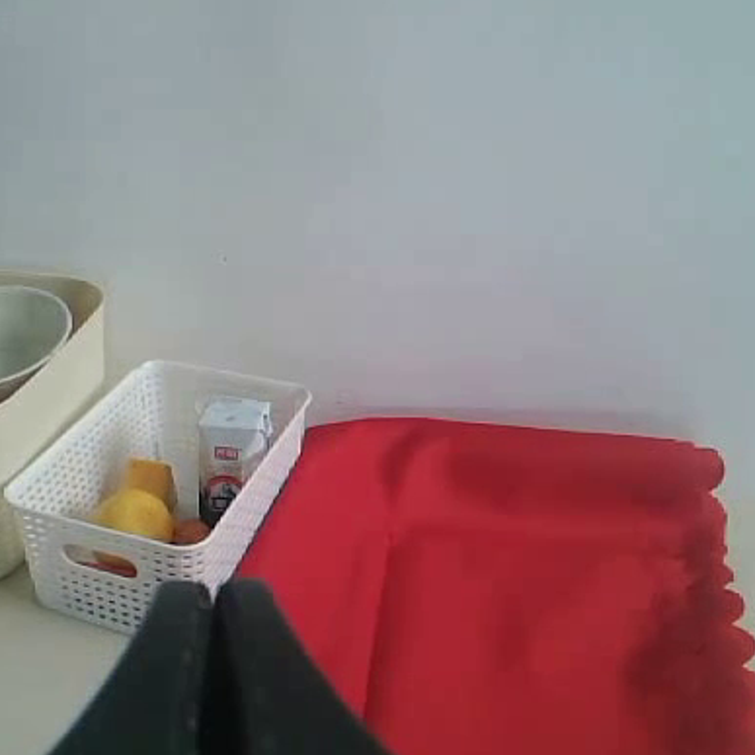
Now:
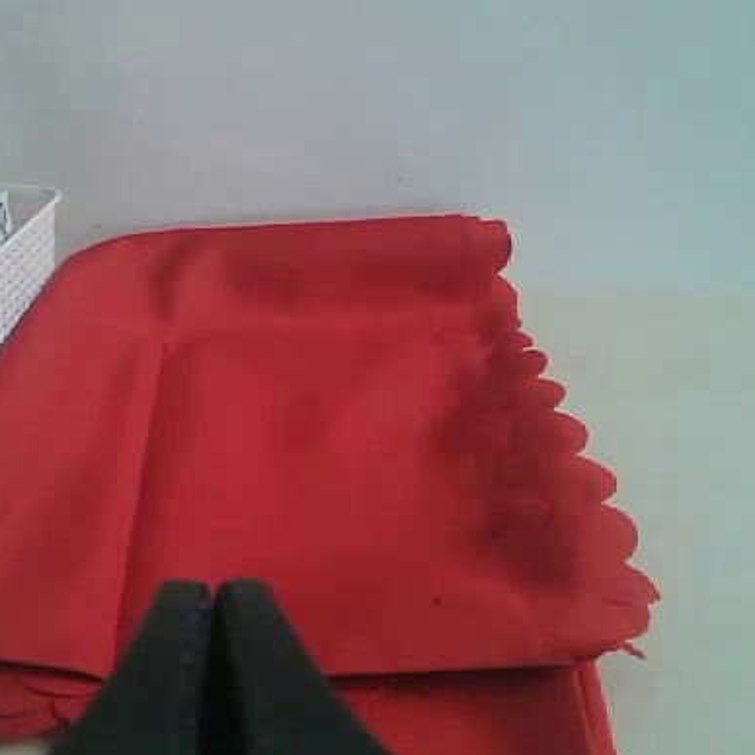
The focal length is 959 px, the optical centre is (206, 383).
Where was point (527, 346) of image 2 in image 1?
[728, 583]
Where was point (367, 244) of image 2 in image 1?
[584, 456]
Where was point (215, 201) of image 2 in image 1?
[445, 395]
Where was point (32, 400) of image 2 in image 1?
[282, 593]
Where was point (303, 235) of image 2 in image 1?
[524, 438]
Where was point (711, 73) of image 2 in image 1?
out of view
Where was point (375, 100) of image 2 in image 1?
[601, 327]
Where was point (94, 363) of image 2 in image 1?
[332, 554]
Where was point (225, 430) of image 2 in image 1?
[441, 637]
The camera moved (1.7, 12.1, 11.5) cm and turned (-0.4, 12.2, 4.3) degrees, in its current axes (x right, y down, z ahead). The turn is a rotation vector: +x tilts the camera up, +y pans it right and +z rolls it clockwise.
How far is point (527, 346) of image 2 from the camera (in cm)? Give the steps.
Same point in image 1: (728, 583)
Lens distortion: small
Without the rotation = (728, 583) rotated by (0.4, -12.2, -4.3) degrees = (499, 530)
Disparity in y = 530 - 346 = 184 px
Pixels from centre = 530 - 383 = 147 px
Depth = (focal length · move down - pixels from centre · move ahead) / disparity = (959 · 12.1 - 147 · 11.5) / 184 = (11603.9 - 1690.5) / 184 = 9913.4 / 184 = 53.9 cm
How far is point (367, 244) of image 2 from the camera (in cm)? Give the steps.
Same point in image 1: (584, 456)
Lens distortion: small
Without the rotation = (584, 456) rotated by (0.4, -12.2, -4.3) degrees = (367, 426)
Disparity in y = 426 - 244 = 182 px
Pixels from centre = 426 - 383 = 43 px
Depth = (focal length · move down - pixels from centre · move ahead) / disparity = (959 · 12.1 - 43 · 11.5) / 182 = (11603.9 - 494.5) / 182 = 11109.4 / 182 = 61.0 cm
